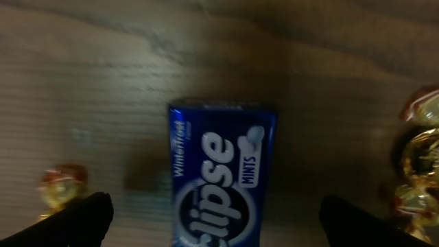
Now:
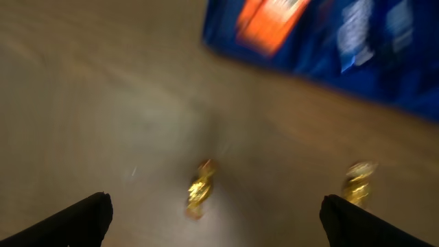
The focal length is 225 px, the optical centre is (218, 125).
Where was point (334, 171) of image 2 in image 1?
[369, 123]
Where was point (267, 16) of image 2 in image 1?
out of view
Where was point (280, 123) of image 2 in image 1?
[209, 34]
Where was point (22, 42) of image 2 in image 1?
out of view
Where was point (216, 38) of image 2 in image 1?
out of view
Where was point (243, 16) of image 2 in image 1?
out of view
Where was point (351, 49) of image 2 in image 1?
out of view
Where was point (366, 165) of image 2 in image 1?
out of view
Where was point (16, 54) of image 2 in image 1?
out of view
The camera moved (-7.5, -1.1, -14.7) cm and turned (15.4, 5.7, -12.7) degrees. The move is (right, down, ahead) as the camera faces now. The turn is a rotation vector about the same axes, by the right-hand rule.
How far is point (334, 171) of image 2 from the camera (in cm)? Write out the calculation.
Same point in image 1: (369, 123)
Lens distortion: small
Without the rotation = (369, 123) rotated by (-15.4, -5.7, 12.7) degrees = (336, 214)
Disparity in y = 214 - 171 = 43 px
Pixels from centre = 214 - 125 = 89 px
Depth = (focal length × move down - pixels from centre × move ahead) / disparity = (225 × (-1.1) - 89 × (-14.7)) / 43 = (-247.5 - (-1308.3)) / 43 = 1060.8 / 43 = 24.7 cm
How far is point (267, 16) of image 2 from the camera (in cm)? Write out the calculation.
Same point in image 1: out of view, so can't triangulate
Depth ≈ 19.9 cm
